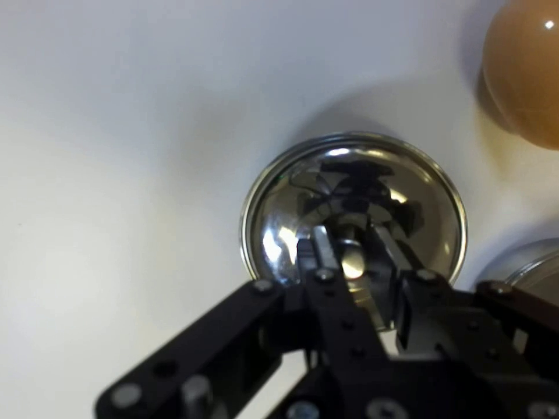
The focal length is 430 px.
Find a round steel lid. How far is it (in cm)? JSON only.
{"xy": [350, 175], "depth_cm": 18.2}
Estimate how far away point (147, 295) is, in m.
0.22
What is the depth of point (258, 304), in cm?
11.3
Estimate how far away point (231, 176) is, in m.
0.20
